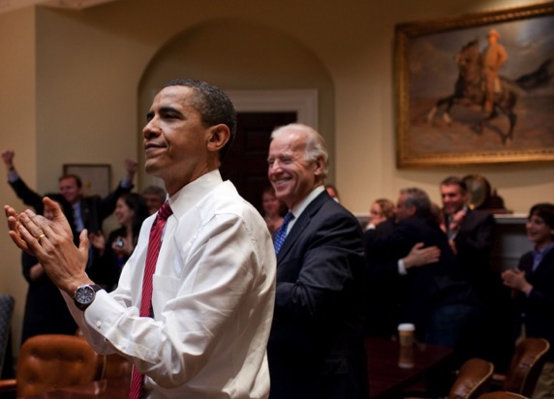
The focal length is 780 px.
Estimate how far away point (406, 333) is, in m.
3.623
